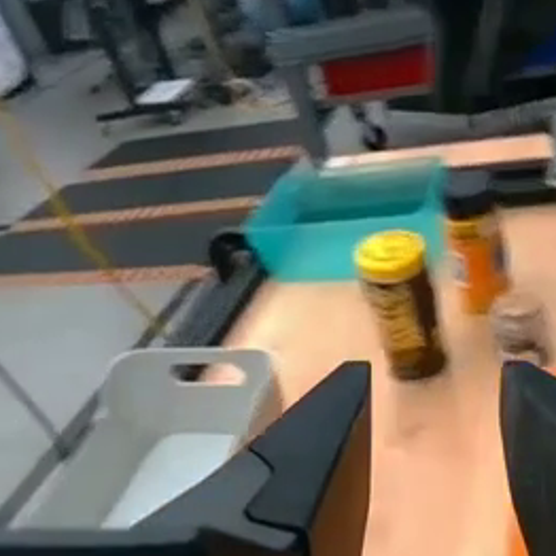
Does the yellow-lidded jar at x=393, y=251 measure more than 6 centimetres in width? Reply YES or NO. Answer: NO
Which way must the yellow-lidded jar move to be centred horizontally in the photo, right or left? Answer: left
